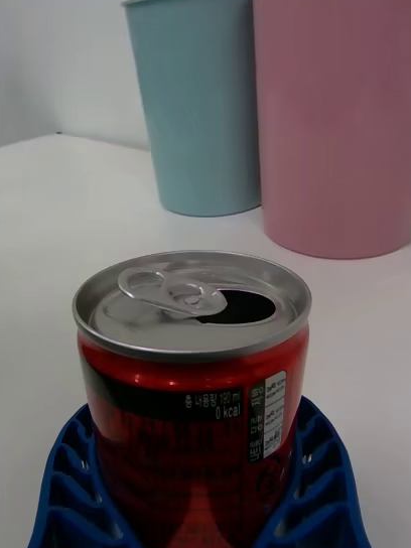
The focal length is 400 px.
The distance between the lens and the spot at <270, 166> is 36.4 centimeters.
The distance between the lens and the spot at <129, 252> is 41.2 centimeters.
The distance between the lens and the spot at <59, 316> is 32.7 centimeters.
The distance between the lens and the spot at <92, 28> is 69.9 centimeters.
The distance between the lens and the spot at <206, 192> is 44.5 centimeters.
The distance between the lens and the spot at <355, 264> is 35.4 centimeters.
